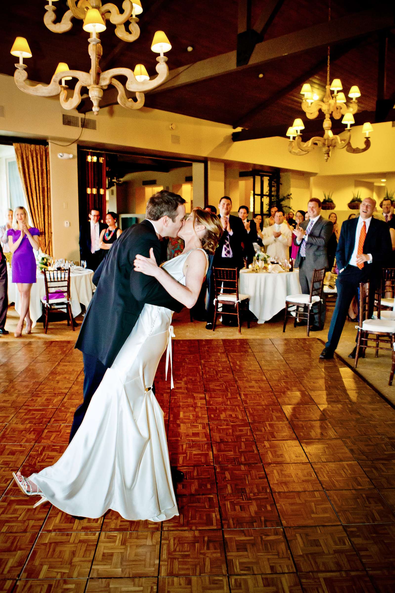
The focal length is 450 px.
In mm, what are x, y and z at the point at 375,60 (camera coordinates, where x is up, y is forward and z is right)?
(4995, 9492, 3779)

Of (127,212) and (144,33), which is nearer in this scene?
(144,33)

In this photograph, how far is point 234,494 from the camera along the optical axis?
7.84 ft

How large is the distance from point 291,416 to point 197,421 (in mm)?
709

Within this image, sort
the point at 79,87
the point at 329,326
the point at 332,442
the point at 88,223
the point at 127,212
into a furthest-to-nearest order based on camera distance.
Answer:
1. the point at 127,212
2. the point at 88,223
3. the point at 329,326
4. the point at 79,87
5. the point at 332,442

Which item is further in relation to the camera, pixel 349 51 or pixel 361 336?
pixel 349 51

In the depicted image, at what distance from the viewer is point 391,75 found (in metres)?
9.48

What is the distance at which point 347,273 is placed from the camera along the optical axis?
4.73 m

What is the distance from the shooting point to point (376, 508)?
2.25m

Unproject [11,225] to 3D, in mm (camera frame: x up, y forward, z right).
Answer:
(1046, 6645, -2751)

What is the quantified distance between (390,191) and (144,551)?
15.5 metres

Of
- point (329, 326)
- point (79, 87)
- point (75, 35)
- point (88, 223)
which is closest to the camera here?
point (79, 87)

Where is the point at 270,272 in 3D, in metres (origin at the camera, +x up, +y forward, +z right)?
(0.35, 6.64, 1.08)

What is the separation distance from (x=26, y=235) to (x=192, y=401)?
132 inches

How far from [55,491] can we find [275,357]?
10.4ft

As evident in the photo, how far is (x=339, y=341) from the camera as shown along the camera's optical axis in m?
5.45

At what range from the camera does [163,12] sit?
6.91 meters

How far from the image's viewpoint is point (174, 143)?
9961mm

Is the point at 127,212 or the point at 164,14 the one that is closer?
the point at 164,14

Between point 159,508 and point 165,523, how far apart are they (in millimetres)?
108

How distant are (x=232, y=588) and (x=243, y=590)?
0.14 ft

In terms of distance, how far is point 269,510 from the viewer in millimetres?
2248

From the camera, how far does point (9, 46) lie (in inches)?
267
